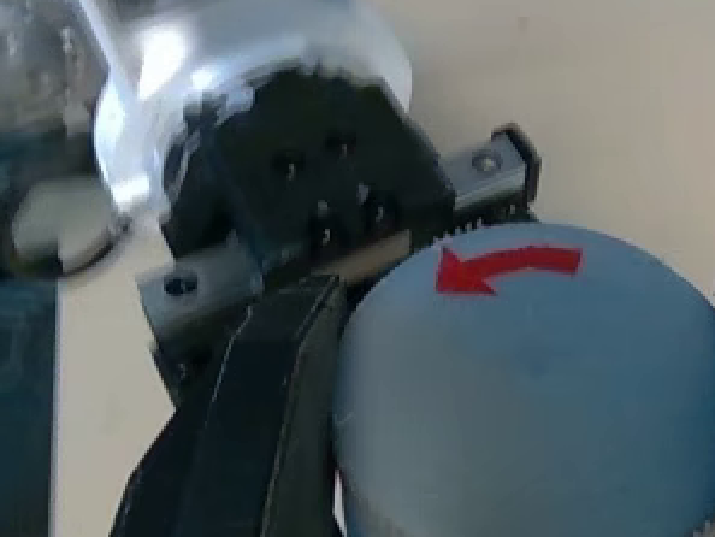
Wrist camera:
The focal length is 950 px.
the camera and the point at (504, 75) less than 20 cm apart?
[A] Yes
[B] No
B
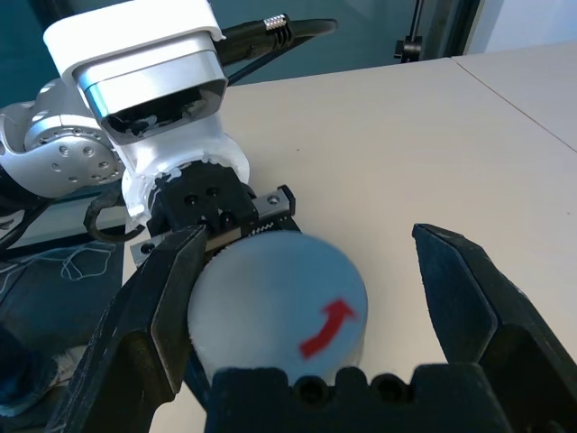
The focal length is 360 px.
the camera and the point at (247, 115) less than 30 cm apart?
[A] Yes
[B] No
B
